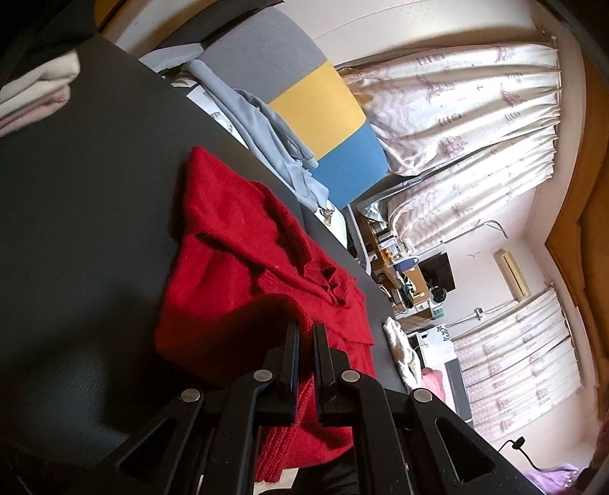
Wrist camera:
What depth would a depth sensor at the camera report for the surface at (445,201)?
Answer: about 62.0 in
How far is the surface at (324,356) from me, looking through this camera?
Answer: about 3.5 in
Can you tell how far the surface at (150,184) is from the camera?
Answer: about 8.5 in
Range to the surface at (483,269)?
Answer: about 104.7 in
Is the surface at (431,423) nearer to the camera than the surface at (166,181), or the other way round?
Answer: the surface at (431,423)
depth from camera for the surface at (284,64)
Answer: about 26.7 in
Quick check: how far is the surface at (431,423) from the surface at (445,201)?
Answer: about 77.1 in
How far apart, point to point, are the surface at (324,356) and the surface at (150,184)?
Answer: about 10.1 in
